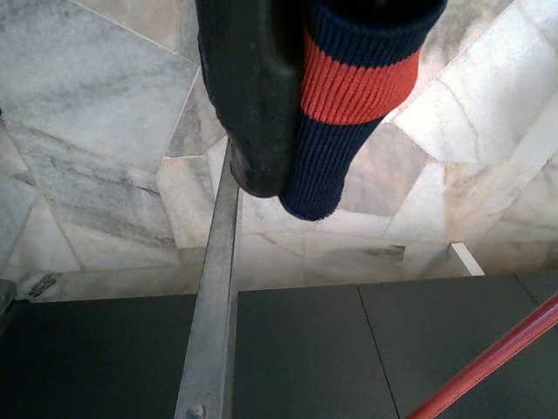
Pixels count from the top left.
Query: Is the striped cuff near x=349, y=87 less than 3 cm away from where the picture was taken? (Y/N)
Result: N
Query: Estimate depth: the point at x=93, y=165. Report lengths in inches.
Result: 31.7 in
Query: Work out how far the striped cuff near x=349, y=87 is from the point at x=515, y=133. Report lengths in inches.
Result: 38.0 in
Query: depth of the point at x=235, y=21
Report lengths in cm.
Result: 6.3 cm
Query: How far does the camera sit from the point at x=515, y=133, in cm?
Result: 82.9 cm
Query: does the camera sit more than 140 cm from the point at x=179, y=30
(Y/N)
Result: N
